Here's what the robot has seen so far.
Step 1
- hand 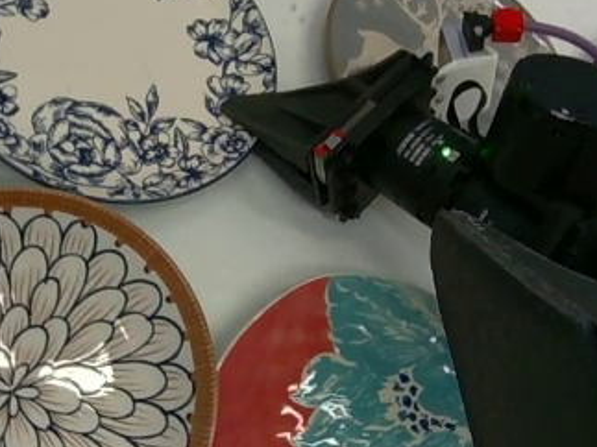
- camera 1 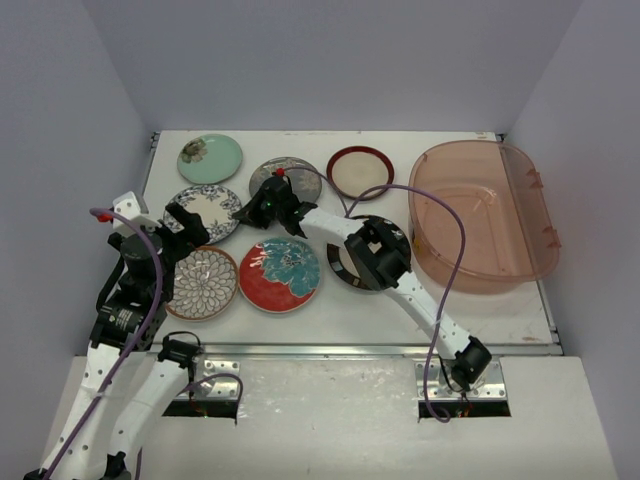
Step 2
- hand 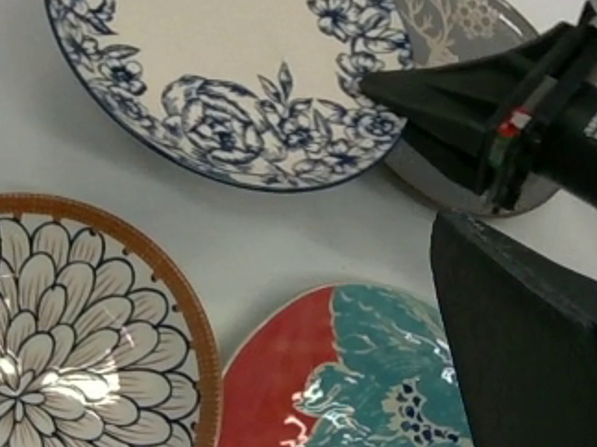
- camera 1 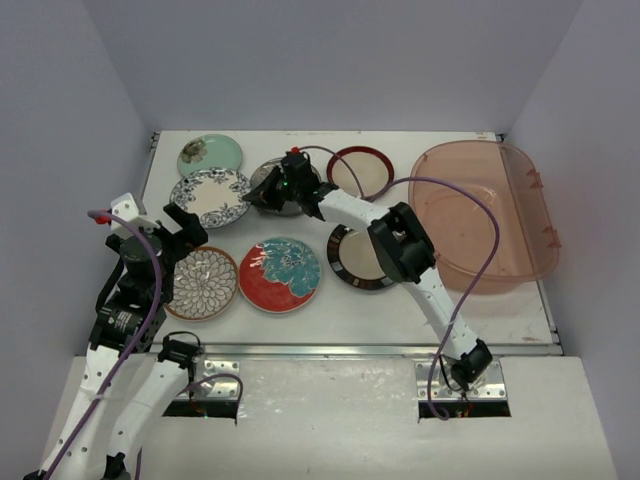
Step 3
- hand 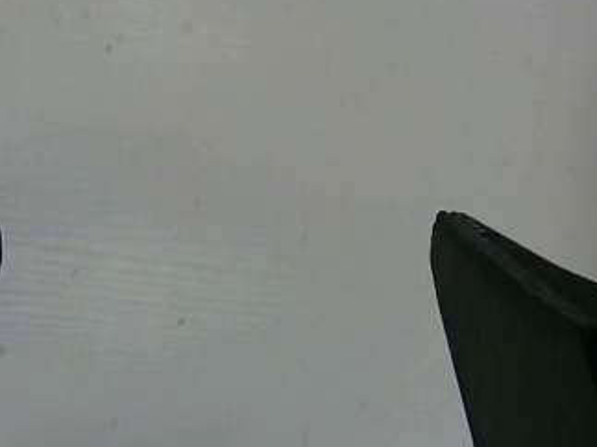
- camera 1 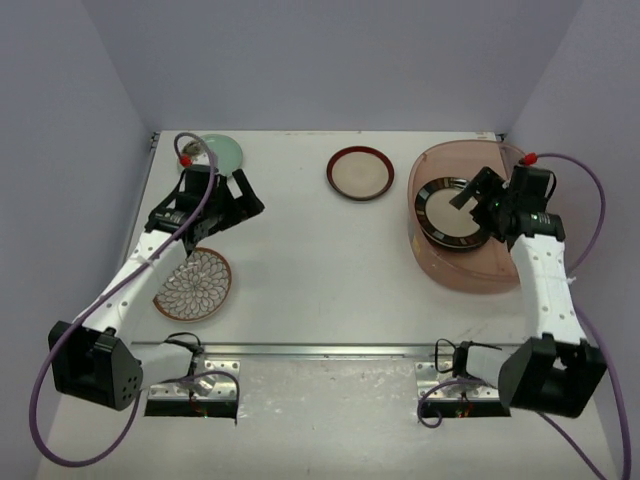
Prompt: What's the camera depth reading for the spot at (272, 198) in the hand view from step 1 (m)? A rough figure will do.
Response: about 0.46 m

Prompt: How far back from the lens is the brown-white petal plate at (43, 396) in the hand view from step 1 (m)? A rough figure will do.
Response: about 0.36 m

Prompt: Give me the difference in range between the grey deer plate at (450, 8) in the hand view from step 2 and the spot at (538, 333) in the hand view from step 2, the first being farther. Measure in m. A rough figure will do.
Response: about 0.48 m

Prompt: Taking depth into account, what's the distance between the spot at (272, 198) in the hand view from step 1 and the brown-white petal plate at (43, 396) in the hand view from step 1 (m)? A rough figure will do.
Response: about 0.18 m

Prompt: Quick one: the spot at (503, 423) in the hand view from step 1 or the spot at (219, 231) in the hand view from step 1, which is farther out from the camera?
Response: the spot at (219, 231) in the hand view from step 1

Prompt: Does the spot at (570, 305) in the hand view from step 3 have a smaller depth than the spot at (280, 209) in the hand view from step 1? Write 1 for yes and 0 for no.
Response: 1

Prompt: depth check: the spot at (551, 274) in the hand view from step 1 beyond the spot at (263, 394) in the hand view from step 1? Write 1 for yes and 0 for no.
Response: 0

